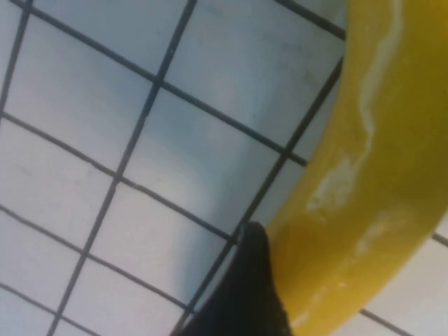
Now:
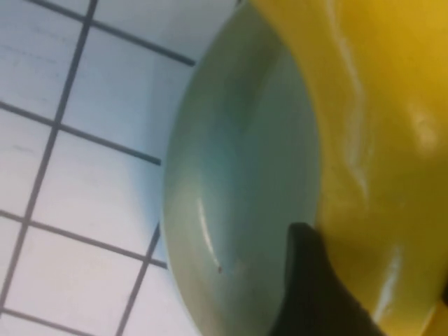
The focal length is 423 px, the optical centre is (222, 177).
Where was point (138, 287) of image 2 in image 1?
out of view
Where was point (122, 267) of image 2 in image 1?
out of view
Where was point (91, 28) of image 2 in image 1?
out of view
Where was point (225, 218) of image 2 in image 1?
out of view
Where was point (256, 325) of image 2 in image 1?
out of view
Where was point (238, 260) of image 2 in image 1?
out of view
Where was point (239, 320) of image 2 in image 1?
out of view
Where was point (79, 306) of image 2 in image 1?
[433, 321]
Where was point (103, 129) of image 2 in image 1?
out of view
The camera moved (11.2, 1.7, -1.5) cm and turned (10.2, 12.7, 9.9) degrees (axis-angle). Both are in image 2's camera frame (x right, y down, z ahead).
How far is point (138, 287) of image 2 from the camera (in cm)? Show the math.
Match in image 1: out of view, so can't triangulate
Depth by eye ≈ 17.8 cm
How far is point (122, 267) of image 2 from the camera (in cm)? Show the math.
Match in image 1: out of view, so can't triangulate
Depth by eye ≈ 17.6 cm
